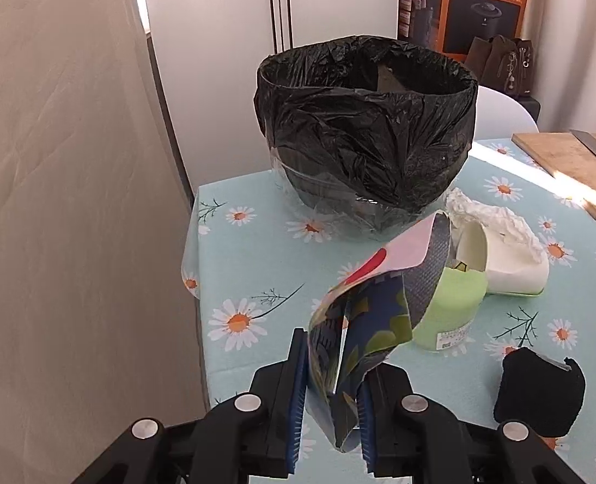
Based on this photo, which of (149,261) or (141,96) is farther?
(141,96)

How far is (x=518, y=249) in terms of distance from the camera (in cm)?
27.3

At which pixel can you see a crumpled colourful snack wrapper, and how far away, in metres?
(373, 316), 0.087 metres

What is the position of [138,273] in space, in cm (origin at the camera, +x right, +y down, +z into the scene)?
(-35.5, 6.6, 68.4)

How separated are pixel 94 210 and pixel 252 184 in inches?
11.96

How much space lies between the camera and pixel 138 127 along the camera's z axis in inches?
32.29

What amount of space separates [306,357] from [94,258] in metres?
0.53

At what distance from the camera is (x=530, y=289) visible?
277 millimetres

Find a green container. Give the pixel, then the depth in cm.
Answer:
[452, 308], 23.2 cm

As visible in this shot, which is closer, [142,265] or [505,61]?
[142,265]

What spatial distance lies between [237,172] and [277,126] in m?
1.28

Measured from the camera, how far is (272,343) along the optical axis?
12.10 inches

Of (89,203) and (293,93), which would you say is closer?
(293,93)

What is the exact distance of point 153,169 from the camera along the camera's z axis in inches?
35.44

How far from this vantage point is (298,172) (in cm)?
34.6

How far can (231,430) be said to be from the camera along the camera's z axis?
0.07 meters

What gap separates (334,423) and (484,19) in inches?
55.70

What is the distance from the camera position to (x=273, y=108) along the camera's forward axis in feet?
1.00

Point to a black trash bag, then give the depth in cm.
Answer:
(365, 131), 26.3 cm

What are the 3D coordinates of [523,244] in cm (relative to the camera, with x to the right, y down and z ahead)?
(21.5, 0.1, 26.9)
